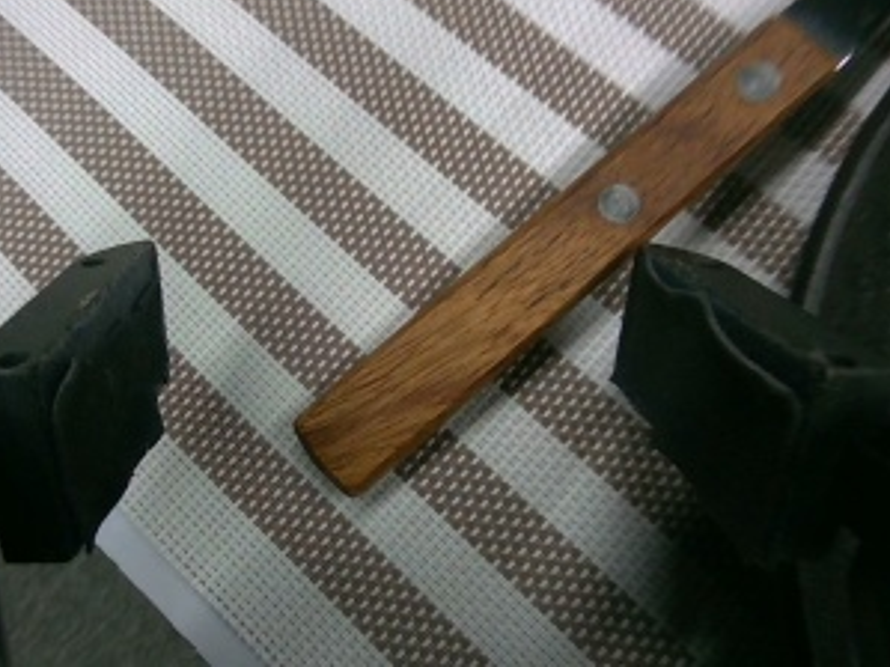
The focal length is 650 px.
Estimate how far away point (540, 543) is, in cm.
10.3
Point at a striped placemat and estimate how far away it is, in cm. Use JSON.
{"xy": [311, 114], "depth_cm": 12.3}
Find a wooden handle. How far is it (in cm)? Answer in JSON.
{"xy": [388, 406], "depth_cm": 10.3}
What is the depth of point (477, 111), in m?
0.120
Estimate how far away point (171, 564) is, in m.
0.109
